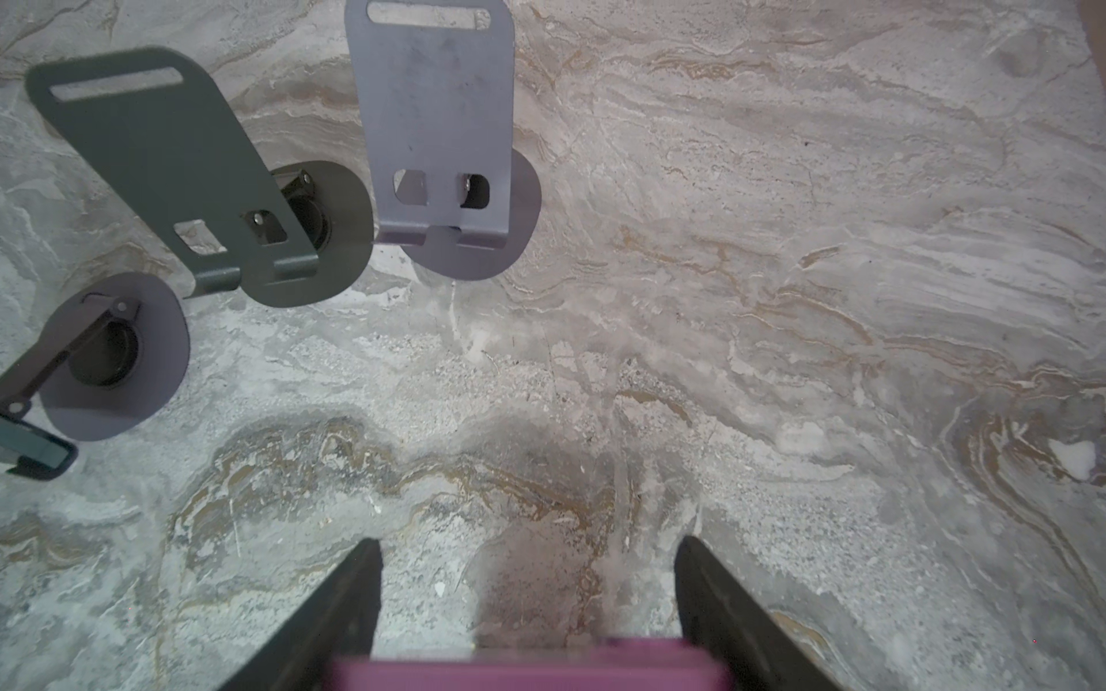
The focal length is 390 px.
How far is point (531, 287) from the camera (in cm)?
21.4
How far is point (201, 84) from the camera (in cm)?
12.6
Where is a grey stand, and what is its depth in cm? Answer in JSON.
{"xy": [458, 188], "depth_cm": 16.6}
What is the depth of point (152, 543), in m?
0.19
